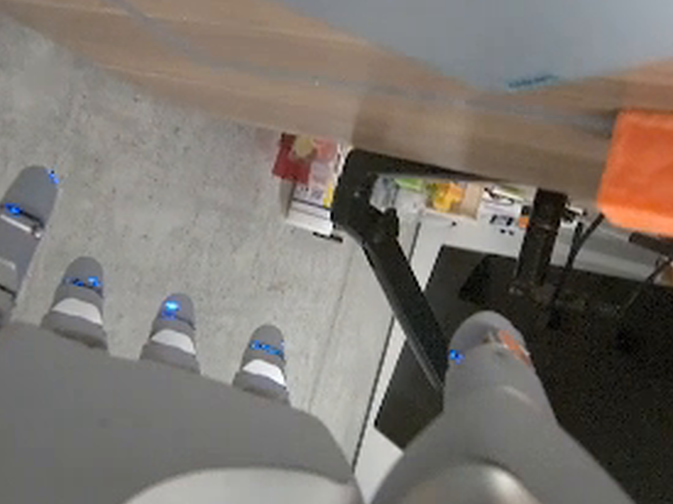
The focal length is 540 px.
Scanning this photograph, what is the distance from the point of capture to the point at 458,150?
499mm

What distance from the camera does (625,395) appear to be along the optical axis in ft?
2.473

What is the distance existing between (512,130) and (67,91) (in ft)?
1.453

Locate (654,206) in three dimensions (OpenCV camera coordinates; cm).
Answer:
(17.8, -2.4, 32.0)

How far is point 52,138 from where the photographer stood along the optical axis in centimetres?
54.5

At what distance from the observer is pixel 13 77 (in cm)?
49.9

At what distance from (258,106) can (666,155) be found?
1.188ft

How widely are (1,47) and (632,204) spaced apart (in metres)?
0.531

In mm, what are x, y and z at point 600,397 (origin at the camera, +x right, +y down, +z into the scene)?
(360, 184, 780)

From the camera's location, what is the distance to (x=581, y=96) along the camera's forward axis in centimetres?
31.7

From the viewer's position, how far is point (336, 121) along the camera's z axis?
51.7 centimetres

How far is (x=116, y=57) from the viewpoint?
52.0cm

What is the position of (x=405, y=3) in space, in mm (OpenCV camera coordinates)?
(28, -95, 227)

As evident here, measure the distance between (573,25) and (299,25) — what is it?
150mm

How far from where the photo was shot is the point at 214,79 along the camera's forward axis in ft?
1.644

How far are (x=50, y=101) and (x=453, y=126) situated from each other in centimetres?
40.2

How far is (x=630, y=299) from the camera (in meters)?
0.793
